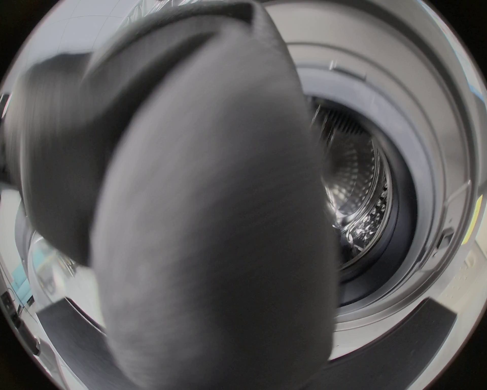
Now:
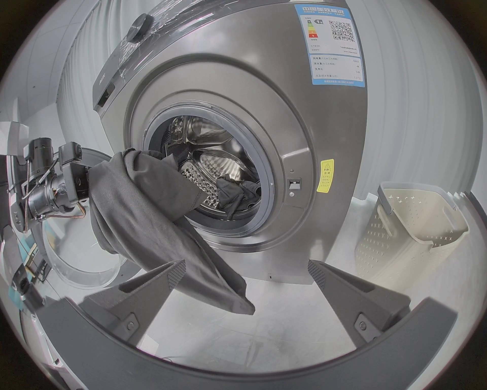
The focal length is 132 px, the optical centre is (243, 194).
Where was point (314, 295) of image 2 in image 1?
out of view
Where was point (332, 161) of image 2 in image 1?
moved
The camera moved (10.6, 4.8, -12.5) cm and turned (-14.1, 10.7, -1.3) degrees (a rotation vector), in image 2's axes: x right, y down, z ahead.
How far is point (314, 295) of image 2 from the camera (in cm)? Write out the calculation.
In image 1: out of view, so can't triangulate
Depth ≈ 39.0 cm
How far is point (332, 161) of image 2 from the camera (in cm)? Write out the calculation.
In image 1: it moved, so can't triangulate
Depth ≈ 15.6 cm
